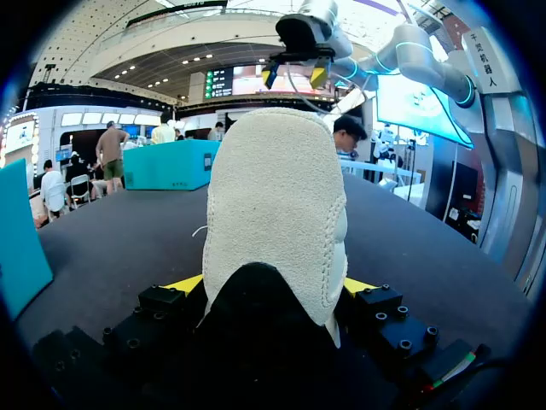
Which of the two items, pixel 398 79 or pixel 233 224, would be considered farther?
pixel 398 79

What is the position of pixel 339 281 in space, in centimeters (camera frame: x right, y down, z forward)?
(2.9, 3.1, 6.9)

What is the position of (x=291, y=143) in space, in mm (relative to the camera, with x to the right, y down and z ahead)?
(7, -23, 61)

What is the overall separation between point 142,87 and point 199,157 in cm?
814.4

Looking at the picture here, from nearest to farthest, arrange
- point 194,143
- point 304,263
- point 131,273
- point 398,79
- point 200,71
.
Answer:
1. point 304,263
2. point 131,273
3. point 194,143
4. point 398,79
5. point 200,71

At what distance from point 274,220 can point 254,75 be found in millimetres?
7180

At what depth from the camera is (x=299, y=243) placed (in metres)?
0.061

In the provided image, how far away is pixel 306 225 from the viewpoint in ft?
0.200

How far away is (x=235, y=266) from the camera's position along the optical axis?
2.50 inches

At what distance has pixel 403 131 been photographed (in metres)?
2.289

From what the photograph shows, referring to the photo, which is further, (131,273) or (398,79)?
(398,79)

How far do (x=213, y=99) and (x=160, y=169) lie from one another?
7.096m

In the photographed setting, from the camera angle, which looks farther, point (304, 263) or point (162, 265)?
point (162, 265)

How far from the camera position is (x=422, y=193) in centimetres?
142.7

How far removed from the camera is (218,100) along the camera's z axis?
5.887 metres

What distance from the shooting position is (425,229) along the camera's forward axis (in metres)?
0.257

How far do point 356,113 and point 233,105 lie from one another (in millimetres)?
4466

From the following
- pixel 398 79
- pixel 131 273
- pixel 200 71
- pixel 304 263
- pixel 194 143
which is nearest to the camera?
pixel 304 263

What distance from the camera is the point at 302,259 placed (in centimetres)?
6.1

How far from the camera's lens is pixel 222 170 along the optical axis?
67 millimetres

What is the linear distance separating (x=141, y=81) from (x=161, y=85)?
97.4 centimetres

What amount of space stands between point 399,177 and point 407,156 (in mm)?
834

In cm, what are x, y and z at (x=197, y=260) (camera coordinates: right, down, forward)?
(-7.8, 5.3, 17.3)
